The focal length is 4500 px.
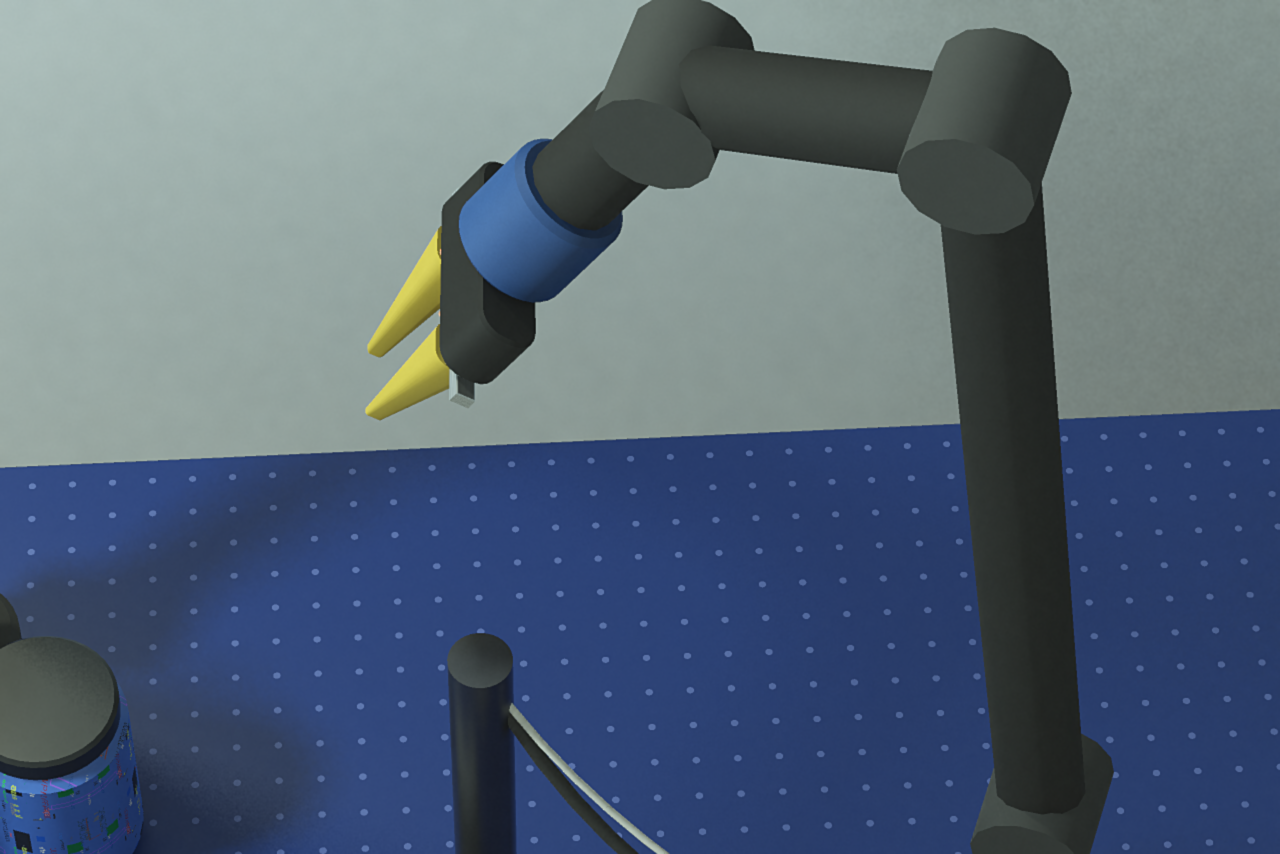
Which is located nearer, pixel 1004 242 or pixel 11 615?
pixel 1004 242

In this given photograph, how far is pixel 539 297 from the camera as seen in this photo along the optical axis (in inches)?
73.03

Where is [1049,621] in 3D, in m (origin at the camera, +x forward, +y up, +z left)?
(1.896, -0.082, -0.172)

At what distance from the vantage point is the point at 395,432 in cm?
286.9

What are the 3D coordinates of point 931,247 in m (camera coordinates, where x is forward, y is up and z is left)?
(2.752, 0.110, -0.178)

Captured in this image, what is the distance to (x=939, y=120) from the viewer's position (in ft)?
5.438

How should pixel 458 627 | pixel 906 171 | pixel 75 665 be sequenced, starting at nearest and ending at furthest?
pixel 906 171, pixel 75 665, pixel 458 627

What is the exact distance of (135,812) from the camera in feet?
7.196

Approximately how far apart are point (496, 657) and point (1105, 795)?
1.021 feet

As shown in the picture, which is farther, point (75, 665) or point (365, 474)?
point (365, 474)

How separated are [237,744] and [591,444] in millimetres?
257

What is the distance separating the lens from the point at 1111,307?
281.3cm

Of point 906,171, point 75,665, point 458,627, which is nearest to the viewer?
point 906,171

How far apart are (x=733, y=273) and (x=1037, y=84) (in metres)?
1.095

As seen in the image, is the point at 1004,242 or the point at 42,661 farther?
the point at 42,661

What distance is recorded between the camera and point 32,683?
213.4 cm

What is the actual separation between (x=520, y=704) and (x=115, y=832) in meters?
0.222

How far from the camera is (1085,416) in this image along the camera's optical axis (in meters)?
2.905

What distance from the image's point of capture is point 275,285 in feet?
8.989

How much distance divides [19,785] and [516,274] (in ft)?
1.431

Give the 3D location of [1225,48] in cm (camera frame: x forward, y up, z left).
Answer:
(261.9, 22.0, -34.1)

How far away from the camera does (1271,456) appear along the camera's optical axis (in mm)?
2367

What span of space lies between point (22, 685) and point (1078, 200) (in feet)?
2.799
